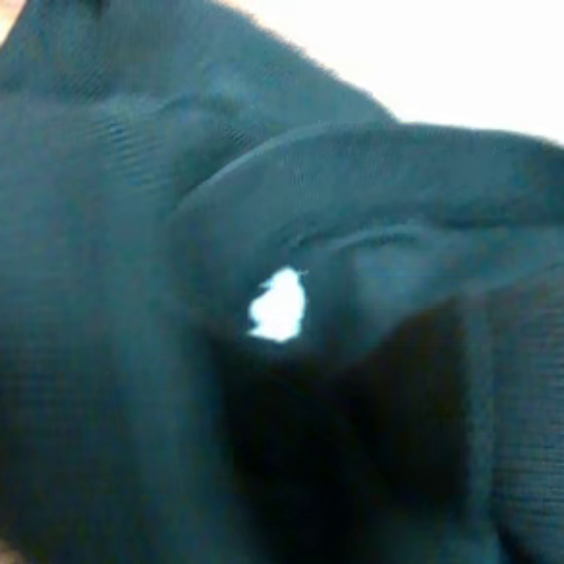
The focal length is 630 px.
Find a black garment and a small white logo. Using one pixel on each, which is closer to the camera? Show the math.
Black garment: at (431, 452), depth ≈ 8.3 cm
Small white logo: at (277, 308), depth ≈ 13.1 cm
Compare the depths: 8.3 < 13.1
Answer: black garment
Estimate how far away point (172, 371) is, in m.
0.105
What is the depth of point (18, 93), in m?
0.108
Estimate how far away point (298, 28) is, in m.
0.151
